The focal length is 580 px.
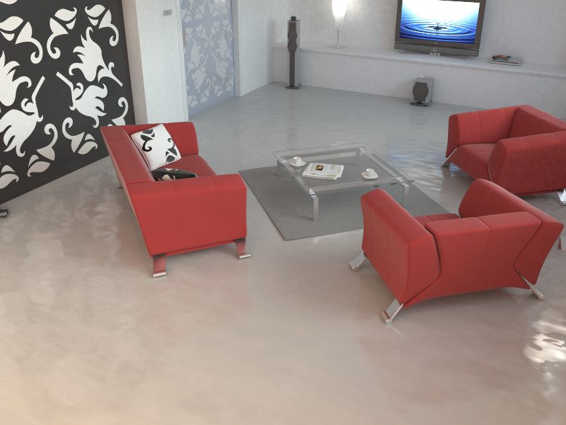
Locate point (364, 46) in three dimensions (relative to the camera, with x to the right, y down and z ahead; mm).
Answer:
(1413, -2877, 9975)

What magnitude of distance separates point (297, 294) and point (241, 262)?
2.13ft

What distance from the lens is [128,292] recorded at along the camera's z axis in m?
4.44

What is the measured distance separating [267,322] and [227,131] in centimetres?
423

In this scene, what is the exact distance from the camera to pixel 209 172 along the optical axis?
5.52 meters

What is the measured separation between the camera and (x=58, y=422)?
3.30 meters

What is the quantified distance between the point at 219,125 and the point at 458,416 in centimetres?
564

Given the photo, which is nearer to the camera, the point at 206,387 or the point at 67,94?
the point at 206,387

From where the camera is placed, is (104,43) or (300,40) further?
(300,40)

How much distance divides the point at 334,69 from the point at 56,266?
6360 mm

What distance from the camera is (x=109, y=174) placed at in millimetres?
6514

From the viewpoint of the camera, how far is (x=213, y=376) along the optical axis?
11.9ft

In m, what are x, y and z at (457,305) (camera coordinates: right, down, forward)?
(1.29, 0.69, 4.27)

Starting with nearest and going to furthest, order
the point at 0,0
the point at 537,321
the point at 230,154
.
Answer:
the point at 537,321 < the point at 0,0 < the point at 230,154

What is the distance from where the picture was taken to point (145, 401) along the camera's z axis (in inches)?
135

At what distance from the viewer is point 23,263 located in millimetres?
4820

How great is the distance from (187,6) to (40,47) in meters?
2.63

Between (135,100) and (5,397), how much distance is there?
14.6ft

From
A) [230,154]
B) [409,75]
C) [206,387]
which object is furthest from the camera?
[409,75]

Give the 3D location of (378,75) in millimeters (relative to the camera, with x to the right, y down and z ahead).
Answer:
(1575, -2252, 9453)

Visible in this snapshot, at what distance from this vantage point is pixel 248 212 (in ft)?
18.5

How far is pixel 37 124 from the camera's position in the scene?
19.7 feet

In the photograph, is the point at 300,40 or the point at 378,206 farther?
the point at 300,40
